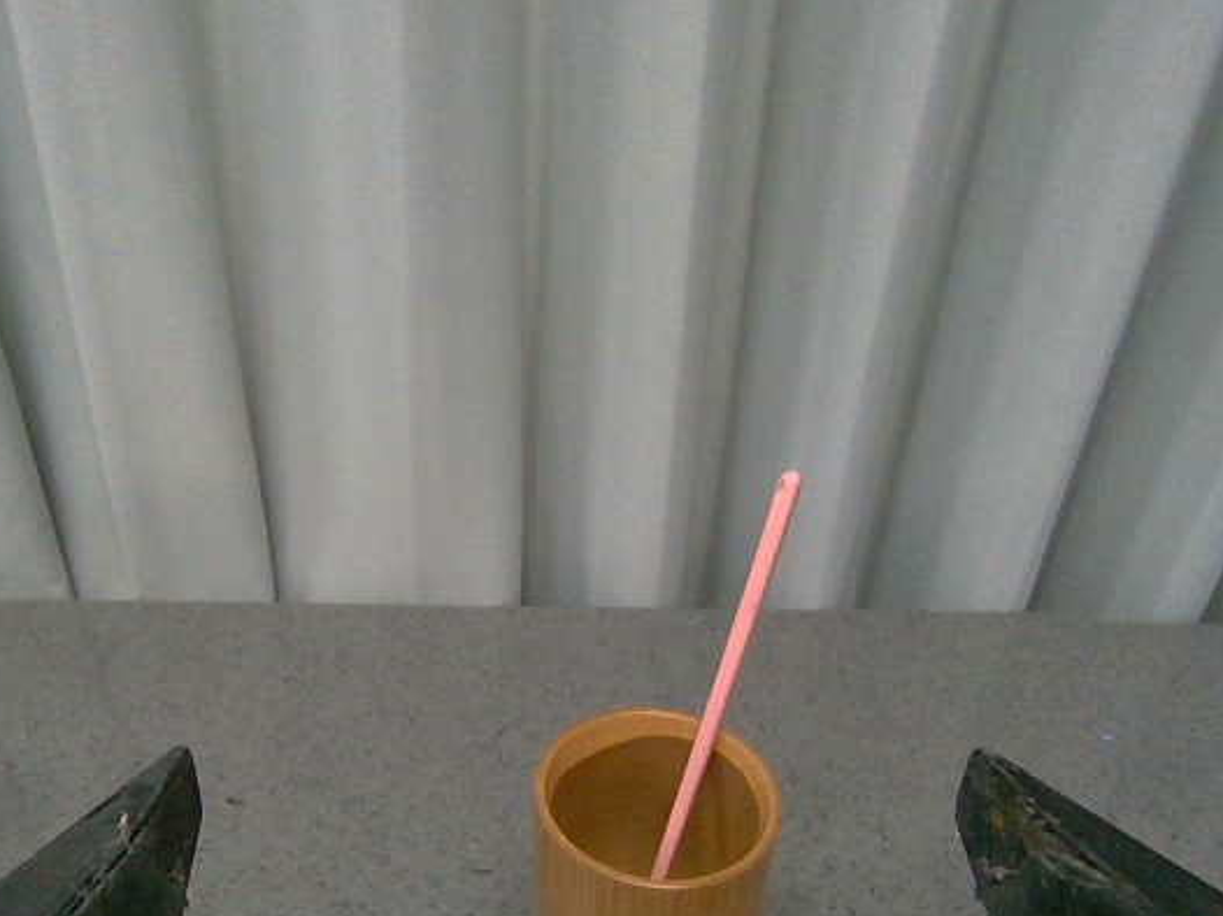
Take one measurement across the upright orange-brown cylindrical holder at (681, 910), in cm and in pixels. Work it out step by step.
Actual size: about 7.2 cm
Endpoints: (538, 910), (759, 910)
Size in pixels = 759 - 538 = 221 px
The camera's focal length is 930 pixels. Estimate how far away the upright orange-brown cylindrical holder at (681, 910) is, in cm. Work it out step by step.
Distance from the camera = focal length * actual size / size in pixels = 930 * 7.2 / 221 = 30.3 cm
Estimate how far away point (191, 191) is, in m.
0.503
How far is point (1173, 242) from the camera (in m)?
0.534
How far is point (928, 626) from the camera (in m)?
0.617
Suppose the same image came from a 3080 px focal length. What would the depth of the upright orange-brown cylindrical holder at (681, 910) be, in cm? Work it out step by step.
Distance from the camera = focal length * actual size / size in pixels = 3080 * 7.2 / 221 = 100.3 cm
